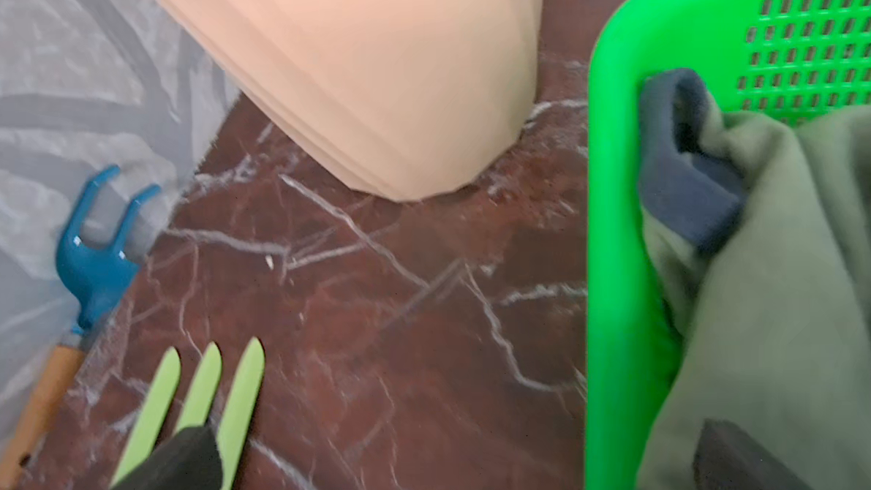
My fingers vs the green garden fork at (242, 410): how far apart, left to right? Reply in plain English. Roughly 0.11 meters to the left for the green garden fork at (242, 410).
What three-part shift, in the hand's frame, reaches the peach flower pot at (365, 41)? Reply in plain English. Move 0.03 meters to the left, 0.05 meters up and 0.12 meters forward.
From the wrist camera view, how far is the blue hand rake at (96, 261) from the fingertips? Reply in plain English. Close to 0.36 meters.
How far ahead of the fingertips is the green garden fork at (242, 410), measured along the gripper's pointing direction? Reply in plain English. Close to 0.11 meters.
